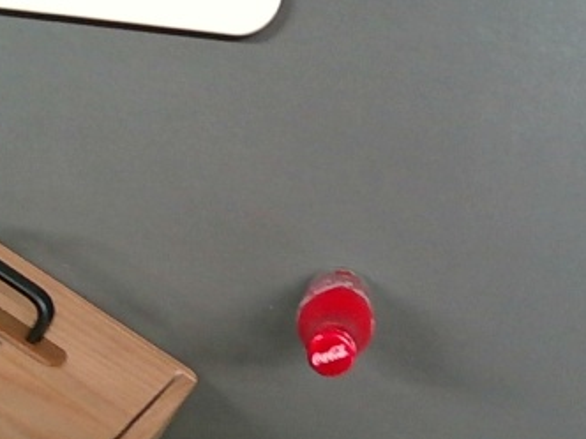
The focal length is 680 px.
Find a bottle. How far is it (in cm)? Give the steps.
Pixel: (334, 312)
Endpoints: (298, 333), (373, 312)
Size in the image = √((373 - 298)² + (333 - 312)²) = 78 px
True size ≈ 5.3 cm
Distance from the camera = focal length × true size / size in the image = 680 × 5.3 / 78 = 46.2 cm
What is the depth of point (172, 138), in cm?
55.3
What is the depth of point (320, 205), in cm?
55.7
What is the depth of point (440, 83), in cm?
54.0
